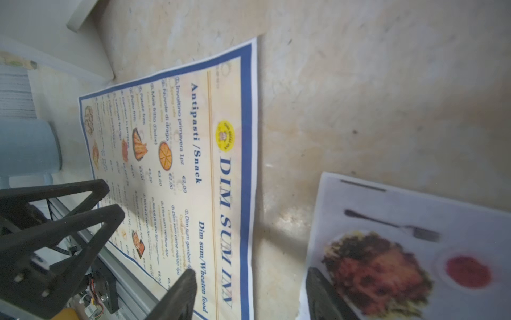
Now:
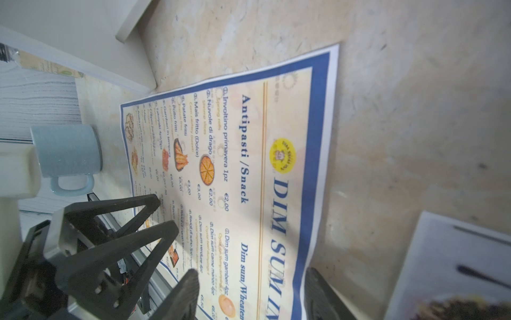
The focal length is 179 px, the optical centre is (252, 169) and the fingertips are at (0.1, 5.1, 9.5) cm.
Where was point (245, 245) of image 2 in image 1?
[202, 223]
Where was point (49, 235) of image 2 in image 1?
out of view
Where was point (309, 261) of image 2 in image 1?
[251, 228]
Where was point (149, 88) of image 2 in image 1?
[107, 79]
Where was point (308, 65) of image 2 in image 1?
[238, 55]
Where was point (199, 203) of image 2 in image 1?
[160, 189]
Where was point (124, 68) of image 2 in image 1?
[77, 57]
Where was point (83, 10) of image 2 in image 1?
out of view
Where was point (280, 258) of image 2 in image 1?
[228, 231]
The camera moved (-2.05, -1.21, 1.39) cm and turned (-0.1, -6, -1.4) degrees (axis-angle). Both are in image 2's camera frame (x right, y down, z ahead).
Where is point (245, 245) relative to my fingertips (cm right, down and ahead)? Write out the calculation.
Match in image 1: (202, 223)
Lens distortion: small
With the camera's turn undone = (202, 223) rotated by (0.1, 6, 1.4) degrees = (220, 220)
Shift in x = 220 - 245 = -25 px
Pixels from centre = 220 - 252 = -32 px
Depth = (focal length * move right - pixels from centre * move ahead) / shift = (179 * (-2.05) - (-32) * 1.39) / (-25) = (-366.95 - (-44.48)) / (-25) = -322.47 / (-25) = 12.9 cm
Right of the camera ~ -0.5 cm
Down from the camera ~ 5.1 cm
From the fingertips = (right, down, depth) - fingertips = (-0.5, 5.1, 12.9) - (0.1, 5.1, 9.5) = (-0.6, 0.0, 3.4) cm
Would closing now pinch that exact spot? no
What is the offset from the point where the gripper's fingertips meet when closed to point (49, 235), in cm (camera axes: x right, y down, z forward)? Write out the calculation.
Match in image 1: out of view, so can't triangulate
Depth by eye ~ 13.7 cm
Right of the camera ~ -15.6 cm
Down from the camera ~ 4.6 cm
From the fingertips = (right, down, depth) - fingertips = (-15.6, 4.6, 13.7) - (0.1, 5.1, 9.5) = (-15.7, -0.5, 4.2) cm
Would closing now pinch that exact spot? no
